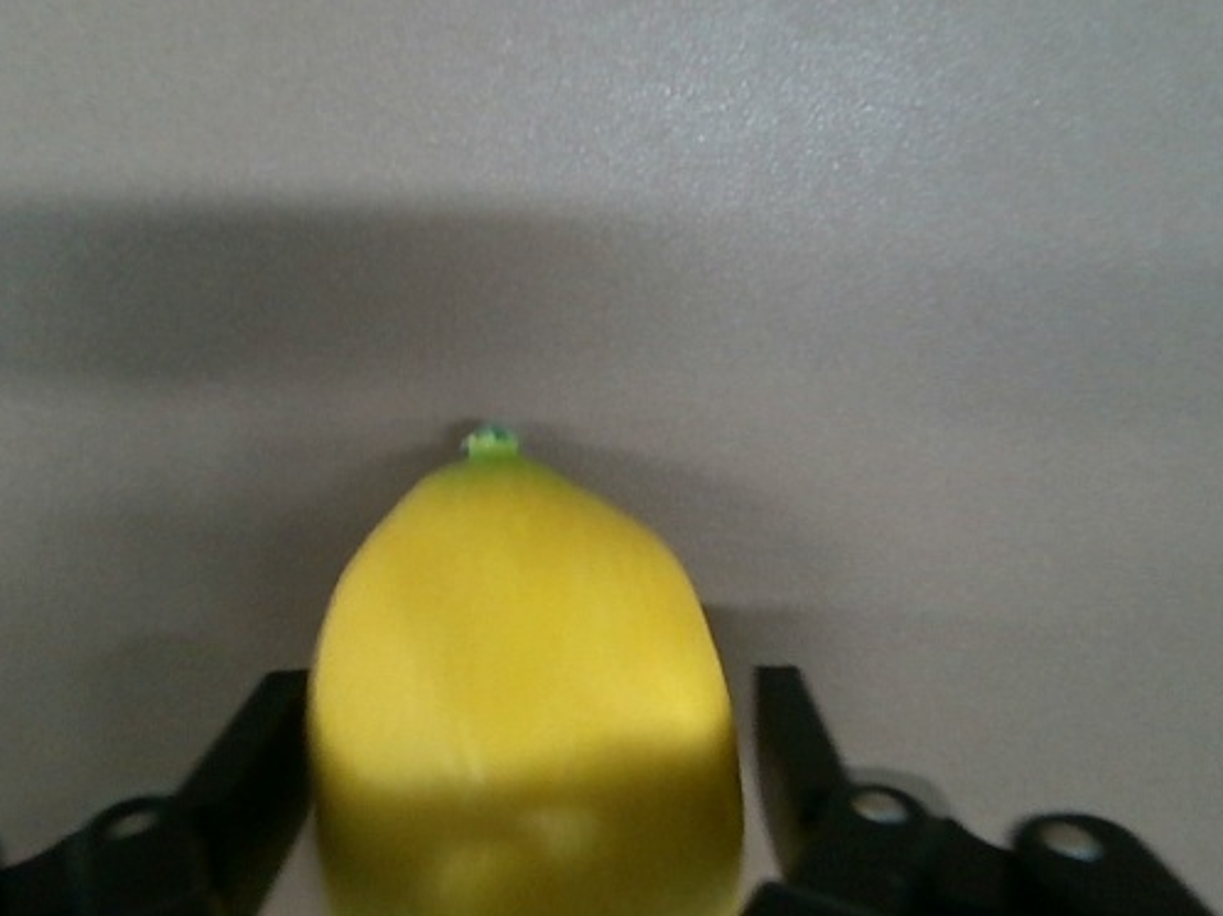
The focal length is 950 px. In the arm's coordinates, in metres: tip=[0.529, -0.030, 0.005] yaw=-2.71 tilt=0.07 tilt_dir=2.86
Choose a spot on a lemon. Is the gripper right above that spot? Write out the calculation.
Lemon: pixel (524, 755)
Going straight down, the gripper lands at: (535, 688)
Error right in the picture ≈ -0.001 m
Error up in the picture ≈ 0.020 m (measured in the arm's xy plane; from this camera angle, the point appears below the landing spot)
Picture right, in the arm's axes = (cos(yaw), sin(yaw)) = (cos(-2.71), sin(-2.71)) = (-0.908, -0.418)
Picture up, in the arm's axes = (-sin(yaw), cos(yaw)) = (0.418, -0.908)
Move = error right × picture right + error up × picture up = -0.001 × (-0.908, -0.418) + 0.020 × (0.418, -0.908) = (0.009, -0.018) m
New position = tip + move = (0.529, -0.030) + (0.009, -0.018) = (0.538, -0.048) m
Distance to move = √(0.009² + (-0.018)²) = 0.02012 m
Lined up (within 0.02 m)? 0.02012 ≥ 0.02, so no
